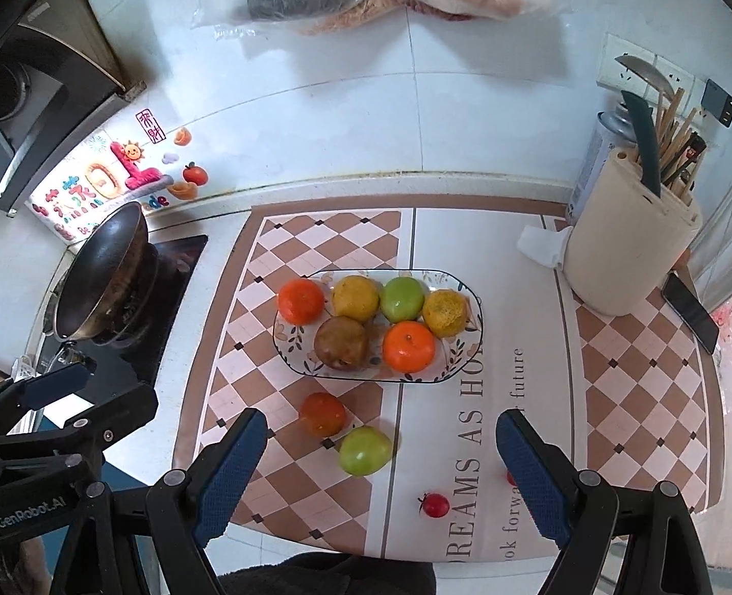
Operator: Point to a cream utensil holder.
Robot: (627,254)
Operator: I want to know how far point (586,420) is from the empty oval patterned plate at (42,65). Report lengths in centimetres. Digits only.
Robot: Not in this picture.
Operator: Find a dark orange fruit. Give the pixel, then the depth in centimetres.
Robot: (323,413), 32.8 cm
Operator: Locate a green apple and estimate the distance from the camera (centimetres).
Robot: (401,298), 37.6 cm
